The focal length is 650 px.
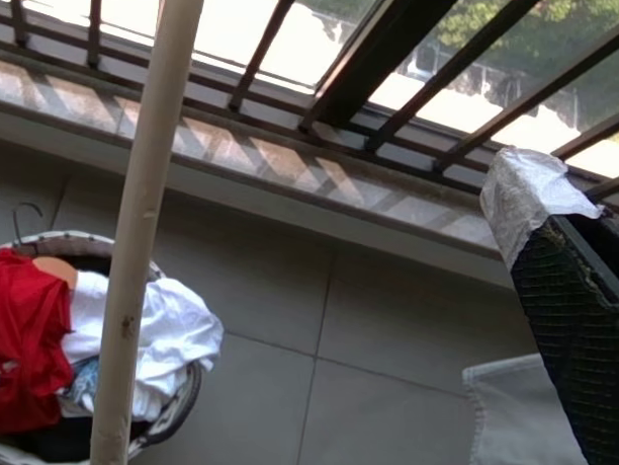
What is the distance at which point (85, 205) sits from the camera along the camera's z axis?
1292 millimetres

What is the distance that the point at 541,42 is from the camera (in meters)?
0.900

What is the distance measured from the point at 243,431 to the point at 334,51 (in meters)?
0.735

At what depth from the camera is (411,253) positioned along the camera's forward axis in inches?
53.57

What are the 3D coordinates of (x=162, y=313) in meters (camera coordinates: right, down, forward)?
(-0.214, 0.116, 0.943)

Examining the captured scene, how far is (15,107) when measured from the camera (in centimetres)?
103.2

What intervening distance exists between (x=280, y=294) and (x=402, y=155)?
38.7cm

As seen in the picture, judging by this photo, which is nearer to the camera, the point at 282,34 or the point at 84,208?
the point at 282,34

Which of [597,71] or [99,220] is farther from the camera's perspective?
[99,220]

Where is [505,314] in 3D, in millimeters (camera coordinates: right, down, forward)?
(401, 168, 1506)

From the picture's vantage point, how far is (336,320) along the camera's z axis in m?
1.392

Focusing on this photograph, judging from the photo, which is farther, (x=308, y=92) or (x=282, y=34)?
(x=308, y=92)

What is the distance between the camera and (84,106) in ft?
3.490

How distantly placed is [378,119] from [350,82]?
0.174 metres

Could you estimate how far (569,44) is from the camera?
89.7 centimetres

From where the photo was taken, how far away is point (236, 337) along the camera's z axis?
4.335 feet

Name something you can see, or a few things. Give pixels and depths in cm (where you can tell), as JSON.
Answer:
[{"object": "white T-shirt", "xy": [153, 339]}, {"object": "laundry basket", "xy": [62, 456], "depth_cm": 90.2}, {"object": "hanger", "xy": [56, 270]}, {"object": "red garment", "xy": [5, 345], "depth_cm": 80.1}]

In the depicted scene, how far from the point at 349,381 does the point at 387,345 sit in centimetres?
11.0
